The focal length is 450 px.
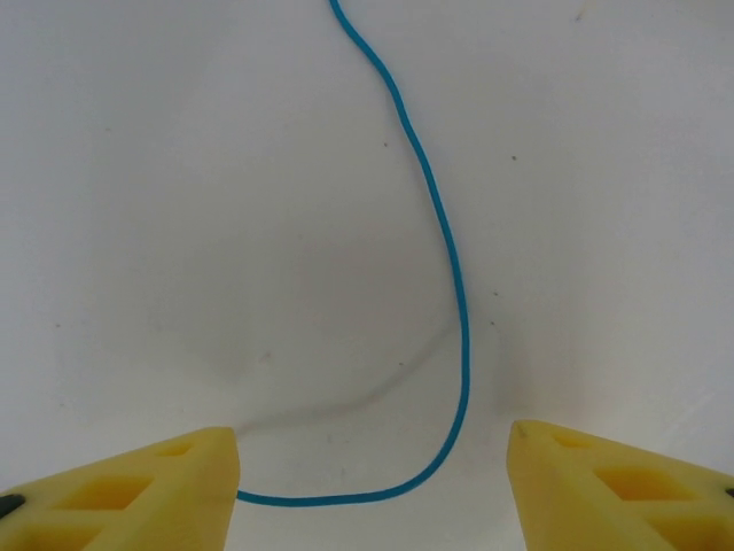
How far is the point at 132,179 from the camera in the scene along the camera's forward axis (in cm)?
11.2

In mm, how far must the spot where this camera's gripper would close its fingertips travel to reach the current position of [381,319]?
29

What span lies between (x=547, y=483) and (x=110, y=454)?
0.346 feet

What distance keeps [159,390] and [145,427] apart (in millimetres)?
11

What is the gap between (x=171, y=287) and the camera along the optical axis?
112mm

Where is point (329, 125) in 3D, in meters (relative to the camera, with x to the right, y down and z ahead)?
(-0.009, -0.036, 0.107)

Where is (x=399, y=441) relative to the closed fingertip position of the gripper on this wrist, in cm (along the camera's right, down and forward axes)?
(0.6, 0.4, 1.4)

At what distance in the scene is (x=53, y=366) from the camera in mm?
115

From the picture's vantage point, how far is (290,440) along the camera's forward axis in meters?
0.110

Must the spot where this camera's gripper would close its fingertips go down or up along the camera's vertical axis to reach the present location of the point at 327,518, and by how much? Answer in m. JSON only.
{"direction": "down", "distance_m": 0.024}

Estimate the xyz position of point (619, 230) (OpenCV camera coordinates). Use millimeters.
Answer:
(57, -10, 101)

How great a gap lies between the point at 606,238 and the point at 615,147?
0.81 inches

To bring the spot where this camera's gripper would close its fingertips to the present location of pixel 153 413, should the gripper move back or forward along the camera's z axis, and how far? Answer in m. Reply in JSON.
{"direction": "forward", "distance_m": 0.020}

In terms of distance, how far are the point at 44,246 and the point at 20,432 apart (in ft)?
0.163

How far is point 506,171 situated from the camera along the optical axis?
0.338 ft

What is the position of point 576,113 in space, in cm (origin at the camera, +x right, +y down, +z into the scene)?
(4.7, -3.7, 10.1)

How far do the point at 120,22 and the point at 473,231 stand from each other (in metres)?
0.101

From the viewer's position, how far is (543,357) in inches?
4.08

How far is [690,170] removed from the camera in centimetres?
9.9

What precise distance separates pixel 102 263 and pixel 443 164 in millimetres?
88

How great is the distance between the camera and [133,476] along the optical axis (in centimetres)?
7.2

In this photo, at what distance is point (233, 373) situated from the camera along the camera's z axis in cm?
11.1
